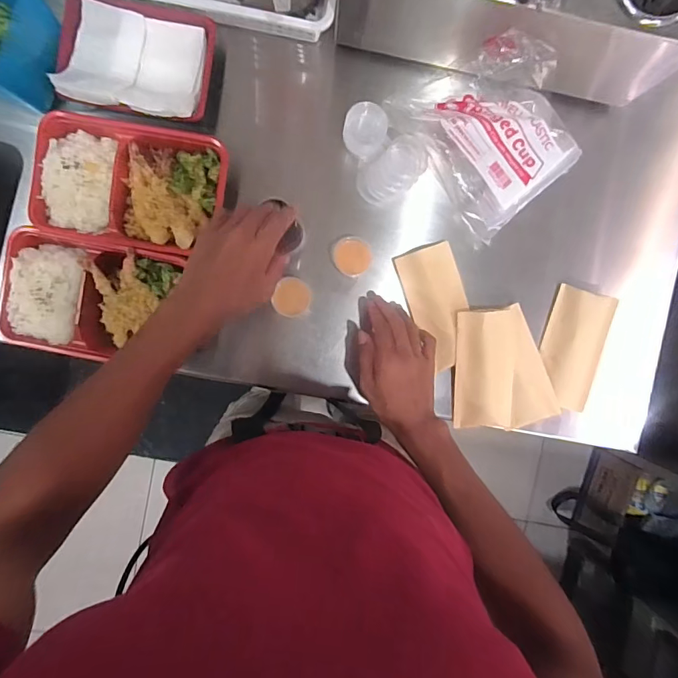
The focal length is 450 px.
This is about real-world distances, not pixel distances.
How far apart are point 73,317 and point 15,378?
1.052 meters

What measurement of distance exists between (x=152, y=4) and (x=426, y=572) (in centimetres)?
68.0

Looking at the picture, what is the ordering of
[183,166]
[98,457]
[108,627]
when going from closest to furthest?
1. [108,627]
2. [98,457]
3. [183,166]

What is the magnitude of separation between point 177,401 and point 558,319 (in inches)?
45.54

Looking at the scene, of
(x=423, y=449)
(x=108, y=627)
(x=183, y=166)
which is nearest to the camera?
(x=108, y=627)

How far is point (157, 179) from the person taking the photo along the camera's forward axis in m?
0.533

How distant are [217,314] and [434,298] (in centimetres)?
28.8

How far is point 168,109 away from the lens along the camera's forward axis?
51.8 cm

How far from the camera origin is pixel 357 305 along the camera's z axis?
0.589 m

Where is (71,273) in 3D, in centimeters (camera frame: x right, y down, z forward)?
(-32.4, -8.0, 54.0)

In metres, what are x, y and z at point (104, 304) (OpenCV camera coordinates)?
(-0.284, -0.042, 0.539)

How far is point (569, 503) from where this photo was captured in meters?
1.381

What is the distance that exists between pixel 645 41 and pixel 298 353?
0.532m

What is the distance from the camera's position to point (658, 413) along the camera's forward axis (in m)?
1.221

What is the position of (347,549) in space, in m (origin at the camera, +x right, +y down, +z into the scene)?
(0.005, 0.122, 0.257)

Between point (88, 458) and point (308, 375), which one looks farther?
point (308, 375)

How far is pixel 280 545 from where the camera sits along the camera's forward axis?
0.832 ft

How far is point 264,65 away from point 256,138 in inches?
5.00

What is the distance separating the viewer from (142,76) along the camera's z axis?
1.780 feet

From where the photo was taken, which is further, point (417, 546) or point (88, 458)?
point (88, 458)

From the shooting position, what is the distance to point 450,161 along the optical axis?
558mm

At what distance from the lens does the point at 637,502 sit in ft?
3.977

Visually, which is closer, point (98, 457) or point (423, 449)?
point (98, 457)
